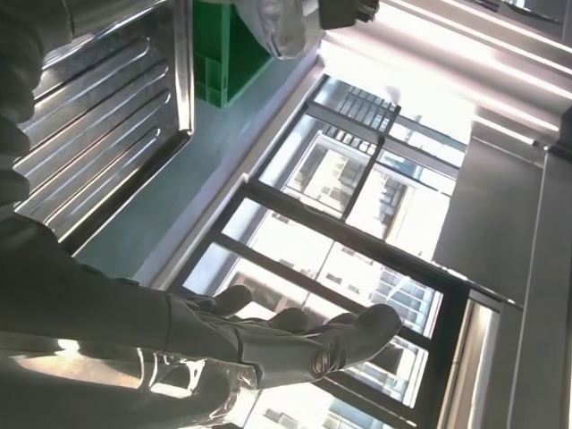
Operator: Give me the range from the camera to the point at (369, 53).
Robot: 3.28 m
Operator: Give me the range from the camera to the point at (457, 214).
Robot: 2.89 m
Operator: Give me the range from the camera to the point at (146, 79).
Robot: 0.45 m
